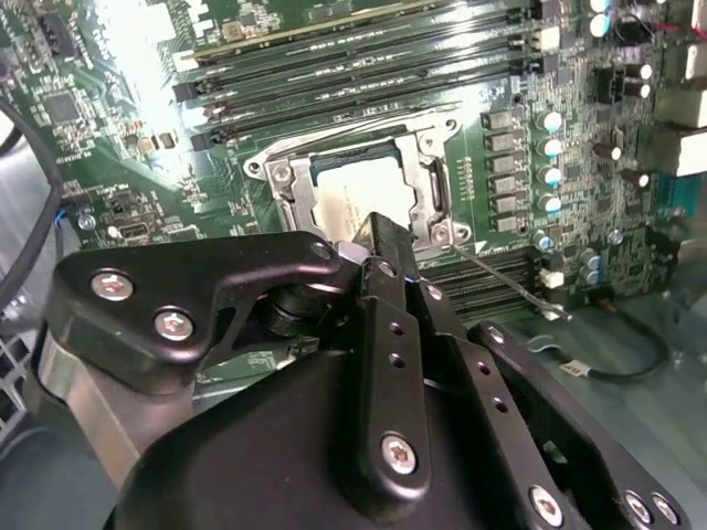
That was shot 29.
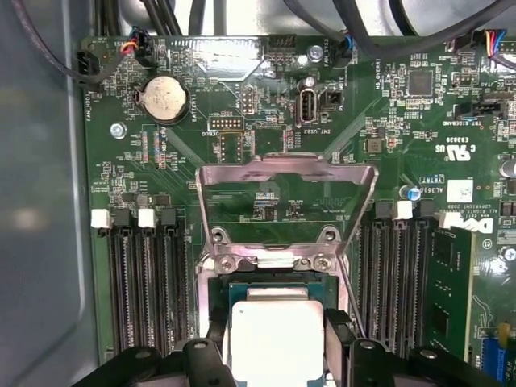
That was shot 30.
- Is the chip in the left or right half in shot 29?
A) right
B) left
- B) left
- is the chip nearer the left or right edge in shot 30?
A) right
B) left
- A) right
